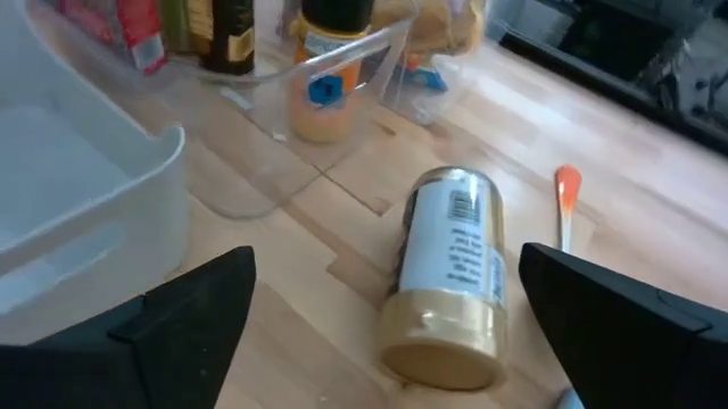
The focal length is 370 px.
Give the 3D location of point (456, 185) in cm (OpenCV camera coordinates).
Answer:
(5.2, -1.0, 20.6)

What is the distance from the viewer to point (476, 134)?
0.348m

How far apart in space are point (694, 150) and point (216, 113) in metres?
0.498

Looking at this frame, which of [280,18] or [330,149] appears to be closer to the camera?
[330,149]

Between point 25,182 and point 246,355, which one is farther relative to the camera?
point 25,182

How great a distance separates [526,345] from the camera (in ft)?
0.710

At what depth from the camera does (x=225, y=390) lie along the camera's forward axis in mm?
173

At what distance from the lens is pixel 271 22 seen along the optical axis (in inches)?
16.45

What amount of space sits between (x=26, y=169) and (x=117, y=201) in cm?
15.4

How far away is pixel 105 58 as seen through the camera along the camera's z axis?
0.275 meters

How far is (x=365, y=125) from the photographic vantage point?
0.325 meters

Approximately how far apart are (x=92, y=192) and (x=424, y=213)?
0.201 metres

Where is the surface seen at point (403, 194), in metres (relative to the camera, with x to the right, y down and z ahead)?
(0.031, -0.007, 0.279)

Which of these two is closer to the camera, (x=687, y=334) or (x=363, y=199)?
(x=687, y=334)

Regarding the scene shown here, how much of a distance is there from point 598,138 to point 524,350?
10.96 inches

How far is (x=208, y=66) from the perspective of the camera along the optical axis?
0.316 meters

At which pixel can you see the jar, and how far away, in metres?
(449, 273), 0.168 metres

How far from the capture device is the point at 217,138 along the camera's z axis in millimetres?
279
